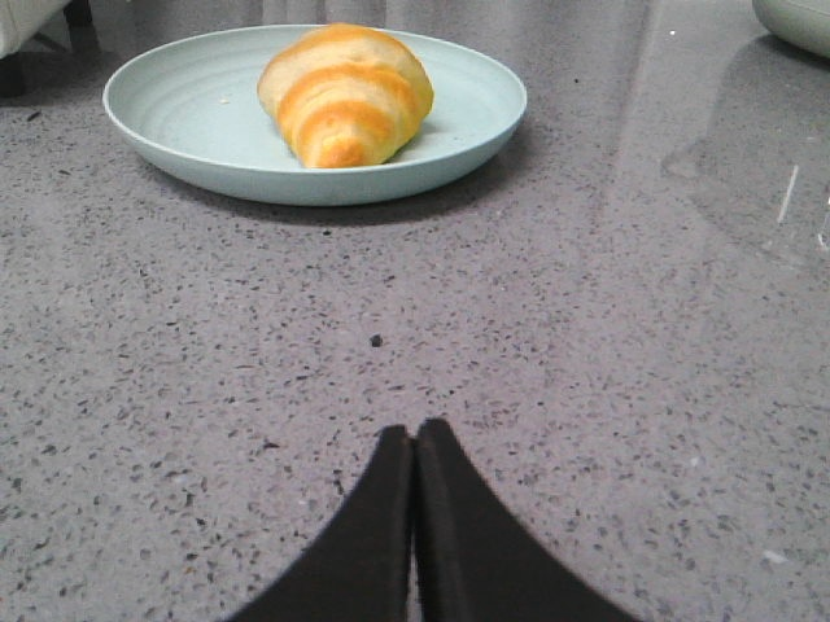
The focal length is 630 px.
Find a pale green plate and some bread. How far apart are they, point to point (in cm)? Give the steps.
Pale green plate: pixel (183, 103), depth ≈ 33.1 cm
Bread: pixel (346, 91), depth ≈ 27.6 cm
Difference across the image ≈ 9.1 cm
Depth difference = 33.1 - 27.6 = 5.5 cm
Total distance = sqrt(difference across the image^2 + depth difference^2) = sqrt(9.1^2 + 5.5^2) = 10.6 cm
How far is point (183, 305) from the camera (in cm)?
21.1
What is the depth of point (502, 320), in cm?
21.2
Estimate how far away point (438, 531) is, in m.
0.08
